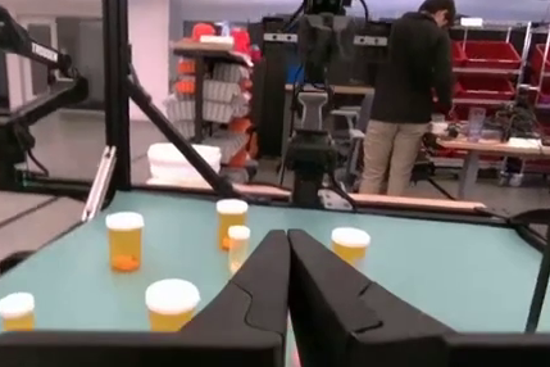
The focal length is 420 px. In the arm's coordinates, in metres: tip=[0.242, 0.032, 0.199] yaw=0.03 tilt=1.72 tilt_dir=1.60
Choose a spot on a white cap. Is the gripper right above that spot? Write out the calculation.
White cap: at (172, 294)
Going straight down, the gripper lands: below the image
Offset right in the image: about -0.066 m
Offset up in the image: about 0.224 m
Image right, in the arm's axes = (cos(yaw), sin(yaw)) = (cos(0.03), sin(0.03)) = (1.000, 0.030)
Image up, in the arm's axes = (-sin(yaw), cos(yaw)) = (-0.030, 1.000)
Move = offset right * image right + offset up * image up = -0.066 * (1.000, 0.030) + 0.224 * (-0.030, 1.000) = (-0.073, 0.222) m
New position = tip + move = (0.242, 0.032) + (-0.073, 0.222) = (0.169, 0.254) m
Distance to move = sqrt((-0.073)^2 + 0.222^2) = 0.234 m
Lined up (within 0.02 m)? 0.234 >= 0.02, so no
